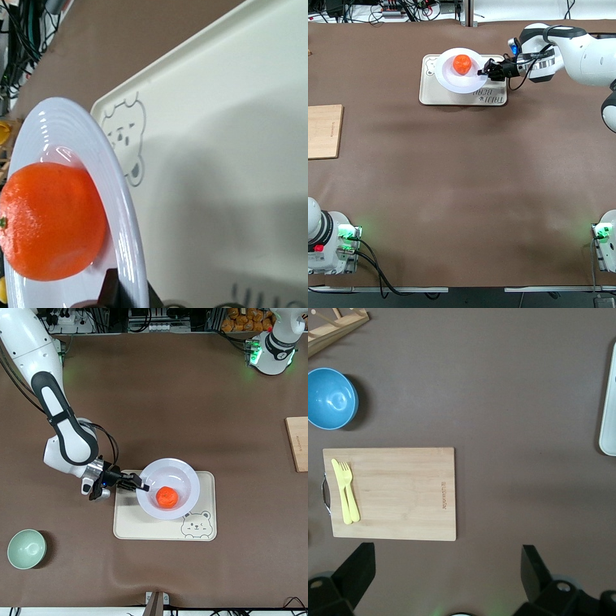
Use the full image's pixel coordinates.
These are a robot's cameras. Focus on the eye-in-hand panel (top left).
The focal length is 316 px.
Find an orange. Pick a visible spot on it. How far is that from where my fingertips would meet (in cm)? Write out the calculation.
Where the fingertips would meet: pixel (129, 285), depth ≈ 16.4 cm
Orange: pixel (52, 221), depth ≈ 16.4 cm
Forward = object depth - fingertip depth = 16.4 - 16.4 = 0.0 cm
Right of the fingertips ≈ -4.1 cm
Down from the fingertips ≈ -3.3 cm
Distance = sqrt(forward^2 + right^2 + down^2) = sqrt(0.0^2 + (-4.1)^2 + (-3.3)^2) = 5.3 cm
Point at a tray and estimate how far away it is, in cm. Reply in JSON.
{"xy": [279, 137], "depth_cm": 18.7}
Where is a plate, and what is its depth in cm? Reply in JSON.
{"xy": [125, 244], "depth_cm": 12.6}
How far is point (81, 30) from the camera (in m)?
0.51
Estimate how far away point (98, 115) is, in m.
0.43
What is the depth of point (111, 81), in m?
0.41
